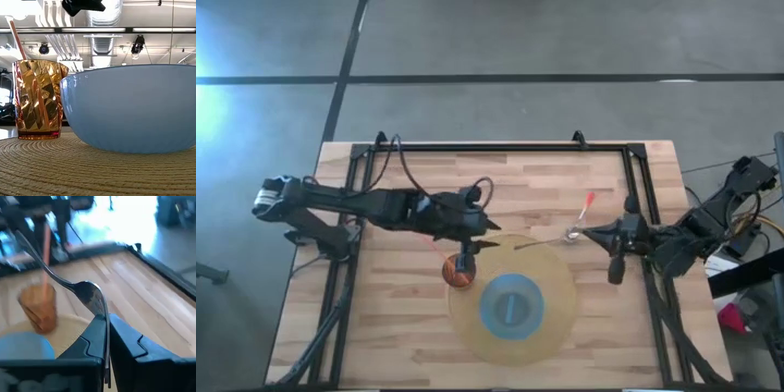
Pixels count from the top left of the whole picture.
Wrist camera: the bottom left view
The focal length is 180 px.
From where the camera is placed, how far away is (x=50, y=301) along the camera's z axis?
1.304ft

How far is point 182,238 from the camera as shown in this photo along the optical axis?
2.97 meters

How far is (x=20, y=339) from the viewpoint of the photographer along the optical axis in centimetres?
38.6

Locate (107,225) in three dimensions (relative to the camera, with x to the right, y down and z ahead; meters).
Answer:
(0.188, -1.373, 3.528)

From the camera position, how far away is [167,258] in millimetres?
2460

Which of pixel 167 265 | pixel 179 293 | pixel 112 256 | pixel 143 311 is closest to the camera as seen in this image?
pixel 143 311

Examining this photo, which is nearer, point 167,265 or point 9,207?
point 9,207

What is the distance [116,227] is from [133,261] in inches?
112.42

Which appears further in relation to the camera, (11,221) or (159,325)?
(159,325)

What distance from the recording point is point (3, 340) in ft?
1.23

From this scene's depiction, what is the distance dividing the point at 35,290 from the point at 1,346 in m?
0.15

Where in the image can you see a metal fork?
(83, 291)

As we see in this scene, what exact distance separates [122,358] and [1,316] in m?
0.54

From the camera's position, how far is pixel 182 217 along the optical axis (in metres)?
3.44

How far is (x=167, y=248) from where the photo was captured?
269.6 centimetres

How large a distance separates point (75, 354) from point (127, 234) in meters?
3.30

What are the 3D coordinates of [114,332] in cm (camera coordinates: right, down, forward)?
(0.8, 1.8, 8.5)

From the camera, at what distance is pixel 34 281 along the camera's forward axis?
657mm
